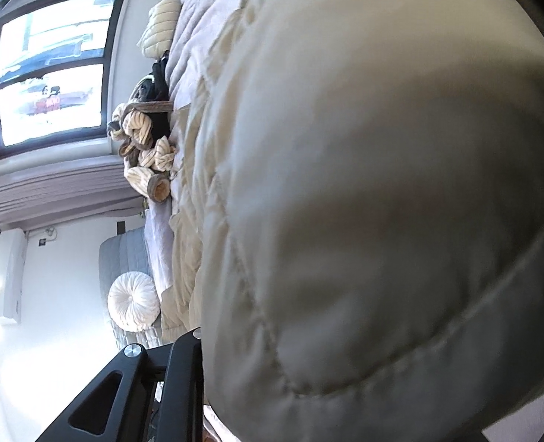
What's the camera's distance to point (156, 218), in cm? Estimated at 78.9 cm.
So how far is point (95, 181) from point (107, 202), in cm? It comes to 31.8 cm.
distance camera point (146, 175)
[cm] Point (146, 175) sits about 73.6 cm away.
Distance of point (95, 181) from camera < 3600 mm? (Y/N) Y
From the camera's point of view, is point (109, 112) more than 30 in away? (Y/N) Y
